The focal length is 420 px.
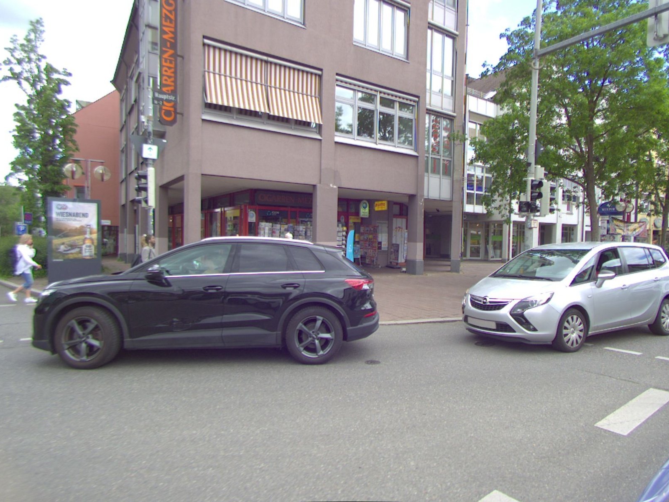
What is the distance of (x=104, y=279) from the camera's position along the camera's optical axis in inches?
210

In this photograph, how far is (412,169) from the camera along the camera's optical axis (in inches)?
673

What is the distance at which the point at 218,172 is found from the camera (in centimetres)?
1297

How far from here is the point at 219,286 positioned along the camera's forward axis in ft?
17.2

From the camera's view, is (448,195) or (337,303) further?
(448,195)

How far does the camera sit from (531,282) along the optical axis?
6315 millimetres

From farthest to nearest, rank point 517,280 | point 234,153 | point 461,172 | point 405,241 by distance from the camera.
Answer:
point 461,172 > point 405,241 > point 234,153 > point 517,280

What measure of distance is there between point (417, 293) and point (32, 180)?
21.4 meters

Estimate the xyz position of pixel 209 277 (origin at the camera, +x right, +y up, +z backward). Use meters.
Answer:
(-1.58, -0.33, -5.33)

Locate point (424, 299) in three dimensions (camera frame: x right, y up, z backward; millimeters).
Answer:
(2374, -1235, -10856)

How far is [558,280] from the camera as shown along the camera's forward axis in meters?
6.21

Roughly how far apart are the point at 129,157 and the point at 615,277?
26.3 m

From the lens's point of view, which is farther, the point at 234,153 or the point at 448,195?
the point at 448,195

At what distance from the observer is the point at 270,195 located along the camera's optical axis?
1663 centimetres

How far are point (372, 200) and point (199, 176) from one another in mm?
9518

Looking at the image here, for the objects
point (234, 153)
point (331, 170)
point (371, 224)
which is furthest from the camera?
point (371, 224)

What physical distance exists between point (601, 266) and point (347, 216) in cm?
1364

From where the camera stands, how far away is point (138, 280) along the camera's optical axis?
5.17m

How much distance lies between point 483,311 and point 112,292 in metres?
5.19

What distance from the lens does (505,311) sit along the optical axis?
6082 mm

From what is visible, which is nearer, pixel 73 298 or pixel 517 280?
pixel 73 298

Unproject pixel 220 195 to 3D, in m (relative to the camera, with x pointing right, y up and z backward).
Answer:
(-5.46, 2.55, -20.19)

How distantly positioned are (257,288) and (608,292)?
5414 mm
